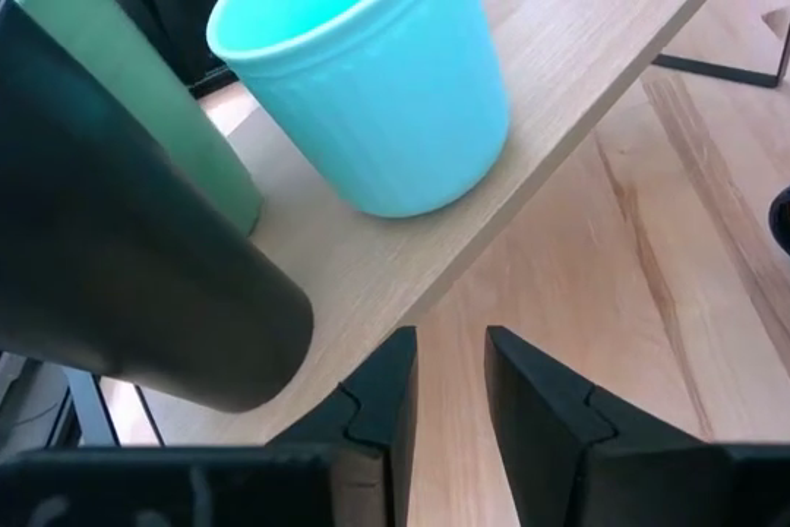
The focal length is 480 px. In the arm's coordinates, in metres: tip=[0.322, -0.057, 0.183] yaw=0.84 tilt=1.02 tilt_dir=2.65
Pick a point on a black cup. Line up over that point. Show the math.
Black cup: at (104, 278)
Spot straight below the gripper: (559, 499)
Error right in the image ≈ -0.081 m
Error up in the image ≈ 0.019 m
Image right, in the arm's axes = (cos(yaw), sin(yaw)) = (cos(0.84), sin(0.84)) = (0.667, 0.745)
Image up, in the arm's axes = (-sin(yaw), cos(yaw)) = (-0.745, 0.667)
Move = error right * image right + error up * image up = -0.081 * (0.667, 0.745) + 0.019 * (-0.745, 0.667) = (-0.068, -0.048) m
Target = tip + move = (0.322, -0.057) + (-0.068, -0.048) = (0.254, -0.105) m
Distance to move = sqrt((-0.068)^2 + (-0.048)^2) = 0.083 m
Lined up to begin with (within 0.02 m)? 0.083 >= 0.02, so no
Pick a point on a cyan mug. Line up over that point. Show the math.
Cyan mug: at (367, 72)
Spot straight below the gripper: (559, 499)
Error right in the image ≈ -0.010 m
Error up in the image ≈ 0.071 m
Image right, in the arm's axes = (cos(yaw), sin(yaw)) = (cos(0.84), sin(0.84)) = (0.667, 0.745)
Image up, in the arm's axes = (-sin(yaw), cos(yaw)) = (-0.745, 0.667)
Move = error right * image right + error up * image up = -0.010 * (0.667, 0.745) + 0.071 * (-0.745, 0.667) = (-0.060, 0.040) m
Target = tip + move = (0.322, -0.057) + (-0.060, 0.040) = (0.262, -0.017) m
Distance to move = sqrt((-0.060)^2 + 0.040^2) = 0.072 m
Lined up to begin with (within 0.02 m)? 0.072 >= 0.02, so no
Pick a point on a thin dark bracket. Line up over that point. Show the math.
Thin dark bracket: at (721, 72)
Spot straight below the gripper: (559, 499)
Error right in the image ≈ 0.173 m
Error up in the image ≈ 0.276 m
Image right, in the arm's axes = (cos(yaw), sin(yaw)) = (cos(0.84), sin(0.84)) = (0.667, 0.745)
Image up, in the arm's axes = (-sin(yaw), cos(yaw)) = (-0.745, 0.667)
Move = error right * image right + error up * image up = 0.173 * (0.667, 0.745) + 0.276 * (-0.745, 0.667) = (-0.090, 0.313) m
Target = tip + move = (0.322, -0.057) + (-0.090, 0.313) = (0.232, 0.256) m
Distance to move = sqrt((-0.090)^2 + 0.313^2) = 0.326 m
Lined up to begin with (within 0.02 m)? 0.326 >= 0.02, so no
